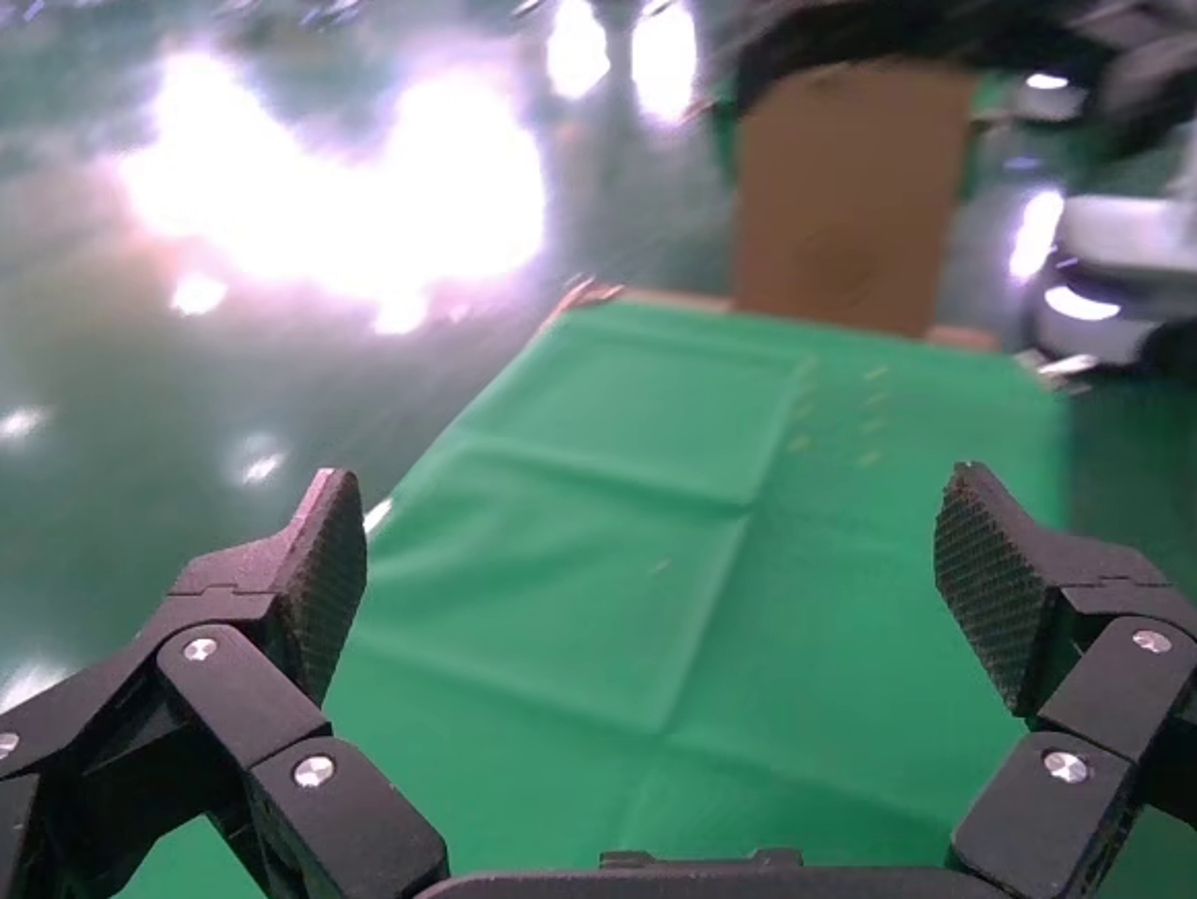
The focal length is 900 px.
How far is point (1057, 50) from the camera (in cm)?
29.0
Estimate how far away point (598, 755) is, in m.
0.612
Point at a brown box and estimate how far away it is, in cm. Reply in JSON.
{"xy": [853, 137], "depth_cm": 146.5}
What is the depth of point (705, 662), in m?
0.680
